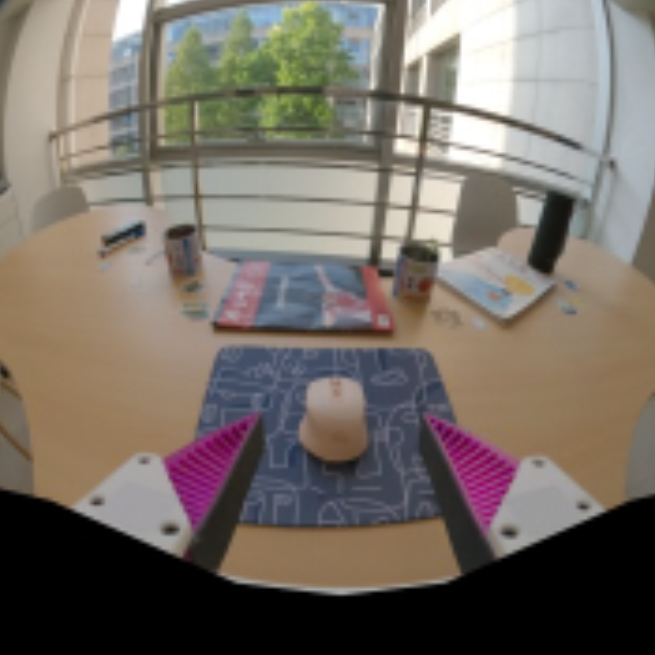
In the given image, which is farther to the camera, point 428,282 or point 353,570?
point 428,282

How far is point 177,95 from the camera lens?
1505mm

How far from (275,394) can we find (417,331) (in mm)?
248

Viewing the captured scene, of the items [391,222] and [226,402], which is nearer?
[226,402]

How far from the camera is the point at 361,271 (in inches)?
25.22

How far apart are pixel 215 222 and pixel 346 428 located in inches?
78.93

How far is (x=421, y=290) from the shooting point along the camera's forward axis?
54.3cm

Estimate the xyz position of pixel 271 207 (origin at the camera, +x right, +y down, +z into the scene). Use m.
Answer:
(-0.355, -0.737, 1.922)

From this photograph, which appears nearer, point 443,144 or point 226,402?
point 226,402

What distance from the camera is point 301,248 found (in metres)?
2.090

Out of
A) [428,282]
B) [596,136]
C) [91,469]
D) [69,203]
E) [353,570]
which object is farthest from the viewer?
[596,136]

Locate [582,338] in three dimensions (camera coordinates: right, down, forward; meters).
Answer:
(0.496, 0.035, 0.497)

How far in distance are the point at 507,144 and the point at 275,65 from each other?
1.475m

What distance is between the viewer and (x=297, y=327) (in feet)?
1.629

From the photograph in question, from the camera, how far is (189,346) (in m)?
0.456

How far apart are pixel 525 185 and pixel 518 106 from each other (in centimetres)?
65.1

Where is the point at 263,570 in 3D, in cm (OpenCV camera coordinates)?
(-6.0, 22.3, 22.9)

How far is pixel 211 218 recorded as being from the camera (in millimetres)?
1985

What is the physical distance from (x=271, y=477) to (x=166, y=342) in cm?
27.1

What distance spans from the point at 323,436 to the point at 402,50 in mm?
1901

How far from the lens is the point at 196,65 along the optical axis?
4.528 feet

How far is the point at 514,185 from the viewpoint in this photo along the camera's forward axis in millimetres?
1722

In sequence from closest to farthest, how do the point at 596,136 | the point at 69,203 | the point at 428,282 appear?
the point at 428,282, the point at 69,203, the point at 596,136
